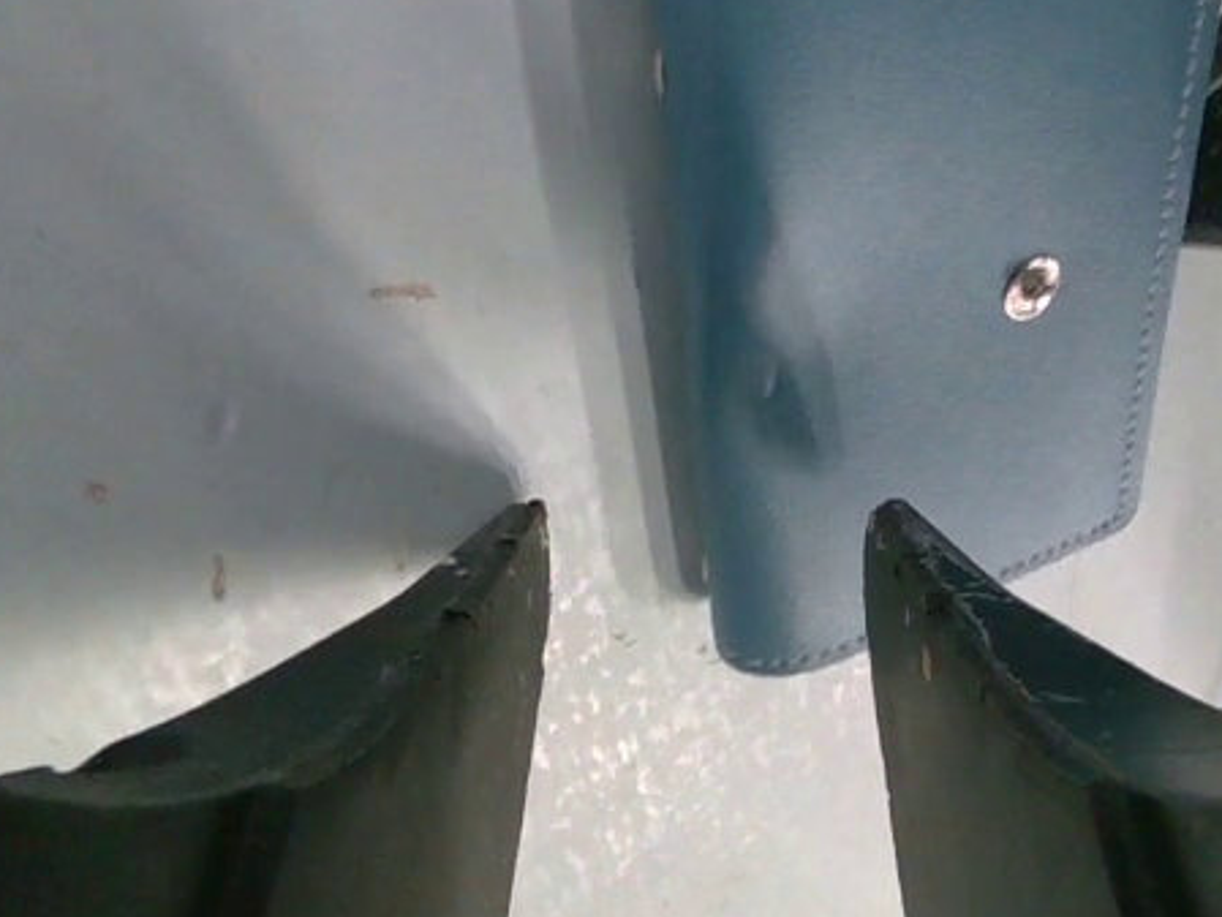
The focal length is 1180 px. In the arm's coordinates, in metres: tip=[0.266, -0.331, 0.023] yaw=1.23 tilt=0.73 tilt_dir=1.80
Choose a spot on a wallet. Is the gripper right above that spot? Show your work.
Wallet: pixel (937, 6)
Spot straight below the gripper: (629, 473)
Gap right in the image ≈ 0.028 m
Gap up in the image ≈ 0.062 m
Image right, in the arm's axes = (cos(yaw), sin(yaw)) = (cos(1.23), sin(1.23)) = (0.334, 0.942)
Image up, in the arm's axes = (-sin(yaw), cos(yaw)) = (-0.942, 0.334)
Move = gap right × image right + gap up × image up = 0.028 × (0.334, 0.942) + 0.062 × (-0.942, 0.334) = (-0.049, 0.047) m
Target = tip + move = (0.266, -0.331) + (-0.049, 0.047) = (0.217, -0.284) m
Distance to move = √((-0.049)² + 0.047²) = 0.068 m
Lined up (within 0.02 m)? 0.068 ≥ 0.02, so no
